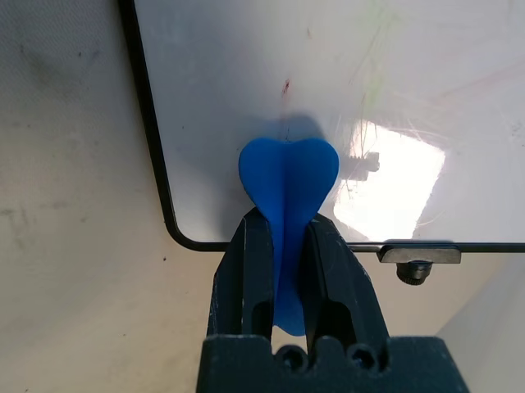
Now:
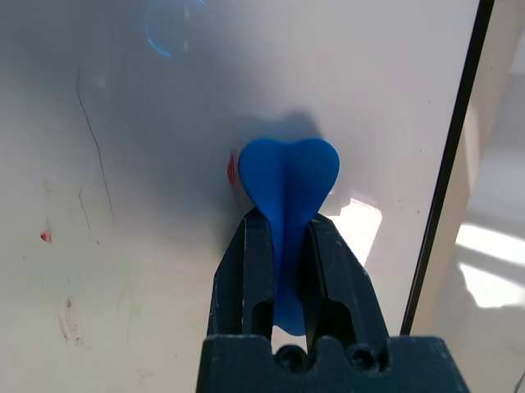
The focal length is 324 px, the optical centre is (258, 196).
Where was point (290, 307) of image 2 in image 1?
moved
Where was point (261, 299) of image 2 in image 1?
on the gripper
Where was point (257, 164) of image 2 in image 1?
moved
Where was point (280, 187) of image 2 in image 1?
moved
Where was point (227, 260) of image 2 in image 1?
on the gripper
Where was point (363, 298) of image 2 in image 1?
on the gripper
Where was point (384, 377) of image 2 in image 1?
on the gripper
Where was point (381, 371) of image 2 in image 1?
on the gripper
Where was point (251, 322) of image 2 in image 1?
on the gripper
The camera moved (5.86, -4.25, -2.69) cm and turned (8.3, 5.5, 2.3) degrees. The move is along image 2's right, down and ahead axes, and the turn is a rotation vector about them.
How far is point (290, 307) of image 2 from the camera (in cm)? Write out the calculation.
Match in image 1: it moved, so can't triangulate
Depth by eye ≈ 11.0 cm
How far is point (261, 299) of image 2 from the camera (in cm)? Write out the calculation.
Match in image 1: it moves with the camera, so can't triangulate
Depth by eye ≈ 7.5 cm
